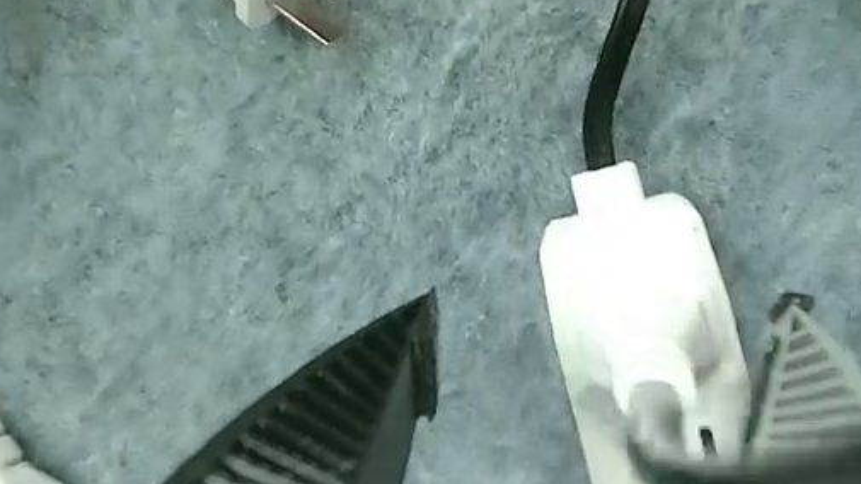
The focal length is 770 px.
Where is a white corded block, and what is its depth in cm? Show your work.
Pixel: (643, 326)
Endpoints: (557, 354), (730, 309)
Size in the image = √((730 - 557)² + (354 - 309)²) = 179 px
True size ≈ 2.9 cm
Distance from the camera = focal length · true size / size in the image = 770 · 2.9 / 179 = 12.5 cm
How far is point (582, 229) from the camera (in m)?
0.126
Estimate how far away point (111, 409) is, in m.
0.169
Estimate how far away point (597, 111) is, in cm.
13.9
